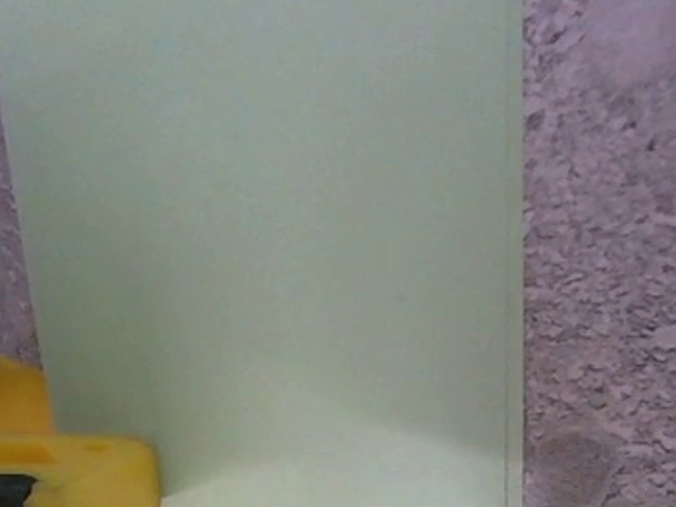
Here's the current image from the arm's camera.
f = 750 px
Q: Is pixel 415,172 at less than 200 millimetres from the camera? Reply YES or NO.
A: YES
Q: If you stretched a string from pixel 374,91 straight to pixel 182,132, how long would it be in millimetres?
A: 38
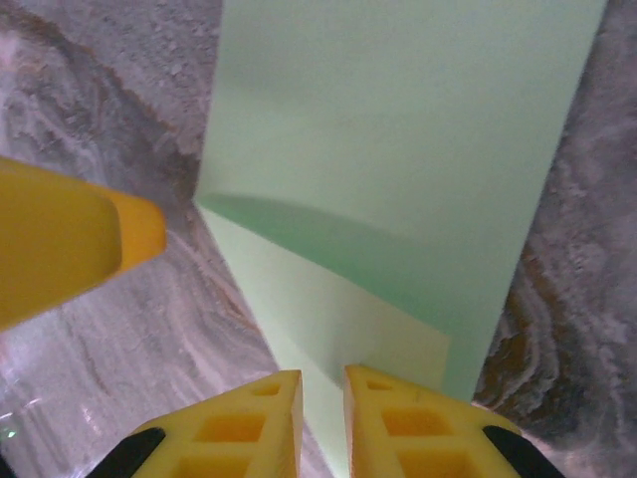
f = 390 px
Q: Is pixel 286,150 at less than 300 millimetres from the camera? Reply YES or NO.
A: YES
Q: If you stretched a string from pixel 382,153 straight to pixel 167,389, how long would it be in millimetres?
A: 139
